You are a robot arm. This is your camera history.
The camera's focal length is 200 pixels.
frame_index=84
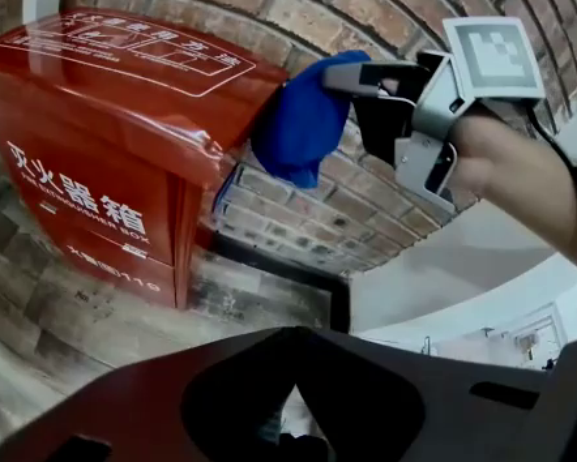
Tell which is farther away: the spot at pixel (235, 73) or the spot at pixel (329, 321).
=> the spot at pixel (329, 321)
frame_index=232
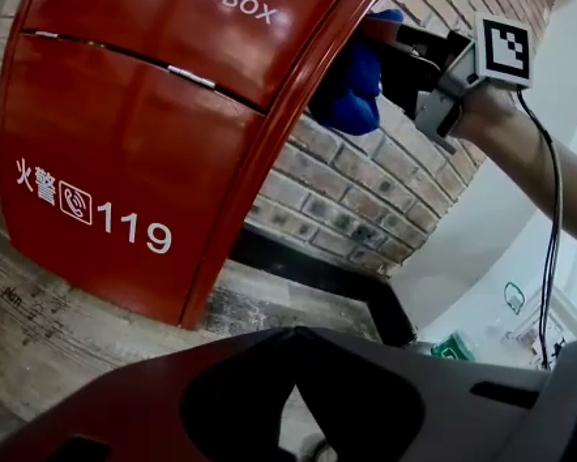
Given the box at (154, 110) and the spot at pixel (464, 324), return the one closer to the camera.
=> the box at (154, 110)
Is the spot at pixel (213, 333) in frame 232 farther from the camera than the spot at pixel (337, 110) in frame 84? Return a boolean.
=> true
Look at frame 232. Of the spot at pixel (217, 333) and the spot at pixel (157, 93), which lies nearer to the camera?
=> the spot at pixel (157, 93)
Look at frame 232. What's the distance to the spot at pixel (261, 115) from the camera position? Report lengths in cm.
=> 13.1cm
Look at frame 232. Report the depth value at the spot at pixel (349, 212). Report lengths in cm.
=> 43.9cm
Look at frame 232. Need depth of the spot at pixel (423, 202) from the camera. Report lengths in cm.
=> 44.2cm
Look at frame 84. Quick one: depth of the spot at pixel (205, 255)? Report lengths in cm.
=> 60.5cm
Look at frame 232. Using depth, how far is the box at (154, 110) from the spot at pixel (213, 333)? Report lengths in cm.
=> 31.6cm
